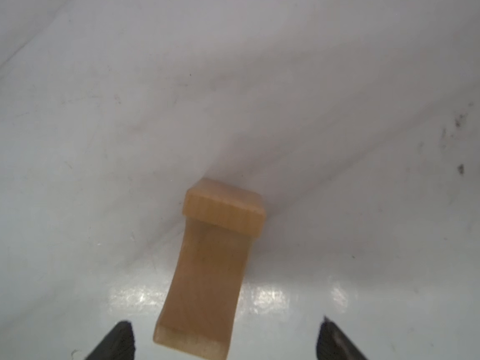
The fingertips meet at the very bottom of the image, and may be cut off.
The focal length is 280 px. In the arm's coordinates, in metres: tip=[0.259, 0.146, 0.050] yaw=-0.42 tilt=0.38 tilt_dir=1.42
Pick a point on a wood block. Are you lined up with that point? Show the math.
Wood block: pixel (223, 210)
Spot straight below the gripper: (227, 298)
Offset right in the picture ~ 0.000 m
Offset up in the picture ~ 0.039 m
Picture right, in the arm's axes = (cos(yaw), sin(yaw)) = (cos(-0.42), sin(-0.42)) = (0.913, -0.408)
Picture up, in the arm's axes = (-sin(yaw), cos(yaw)) = (0.408, 0.913)
Move = offset right * picture right + offset up * picture up = 0.000 * (0.913, -0.408) + 0.039 * (0.408, 0.913) = (0.016, 0.036) m
New position = tip + move = (0.259, 0.146) + (0.016, 0.036) = (0.275, 0.182) m
Distance to move = sqrt(0.016**2 + 0.036**2) = 0.039 m
Lined up (within 0.02 m)? 0.039 >= 0.02, so no
